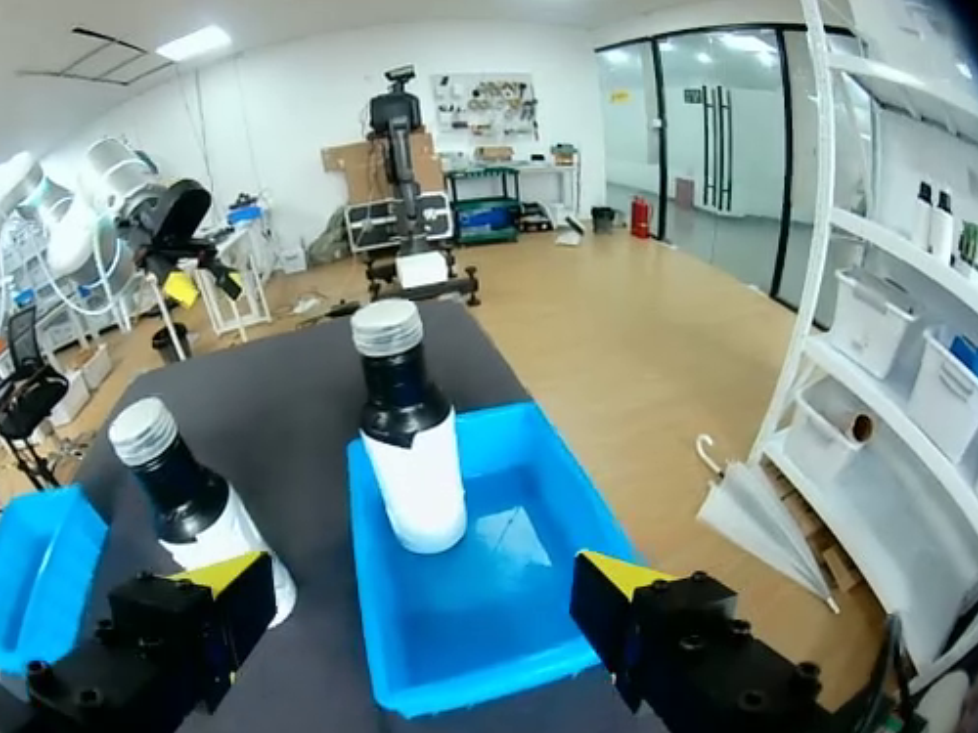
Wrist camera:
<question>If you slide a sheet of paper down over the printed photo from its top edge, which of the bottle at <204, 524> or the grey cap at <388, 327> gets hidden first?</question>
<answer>the grey cap</answer>
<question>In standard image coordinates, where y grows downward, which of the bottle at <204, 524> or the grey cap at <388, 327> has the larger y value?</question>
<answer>the bottle</answer>
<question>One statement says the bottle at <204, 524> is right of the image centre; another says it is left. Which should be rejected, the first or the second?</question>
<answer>the first</answer>
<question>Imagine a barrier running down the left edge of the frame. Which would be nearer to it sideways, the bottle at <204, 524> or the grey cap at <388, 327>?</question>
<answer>the bottle</answer>
